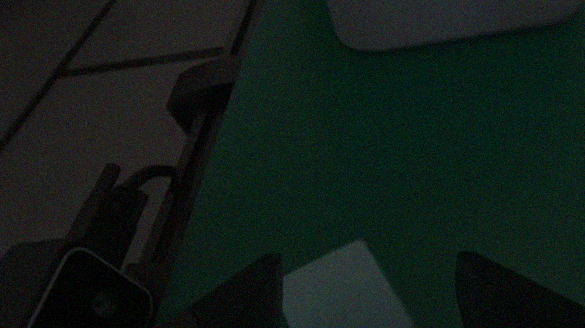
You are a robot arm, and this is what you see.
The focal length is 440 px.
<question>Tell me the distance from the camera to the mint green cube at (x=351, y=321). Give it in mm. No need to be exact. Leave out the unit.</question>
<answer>111</answer>
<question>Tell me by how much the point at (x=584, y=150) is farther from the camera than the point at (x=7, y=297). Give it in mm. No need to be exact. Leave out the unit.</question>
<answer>31</answer>
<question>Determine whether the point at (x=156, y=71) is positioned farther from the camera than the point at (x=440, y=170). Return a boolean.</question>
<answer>true</answer>
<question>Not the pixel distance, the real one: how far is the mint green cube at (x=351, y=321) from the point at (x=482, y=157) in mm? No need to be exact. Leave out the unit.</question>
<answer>94</answer>
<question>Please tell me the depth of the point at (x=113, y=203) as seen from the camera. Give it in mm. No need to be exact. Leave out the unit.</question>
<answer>173</answer>
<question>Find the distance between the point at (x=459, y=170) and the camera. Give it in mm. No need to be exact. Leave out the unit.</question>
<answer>169</answer>
